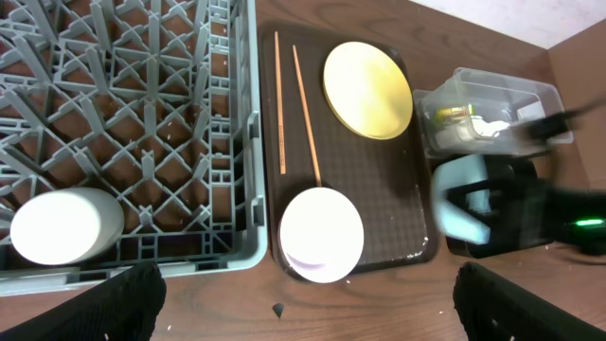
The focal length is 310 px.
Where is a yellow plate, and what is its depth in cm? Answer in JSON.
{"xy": [366, 89], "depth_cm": 54.6}
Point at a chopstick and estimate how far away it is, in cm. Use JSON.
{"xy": [301, 89], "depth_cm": 49.0}
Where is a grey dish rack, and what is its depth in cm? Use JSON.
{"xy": [131, 113], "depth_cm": 36.4}
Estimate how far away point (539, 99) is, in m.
0.687
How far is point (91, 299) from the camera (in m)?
0.070
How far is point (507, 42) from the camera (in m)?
0.817
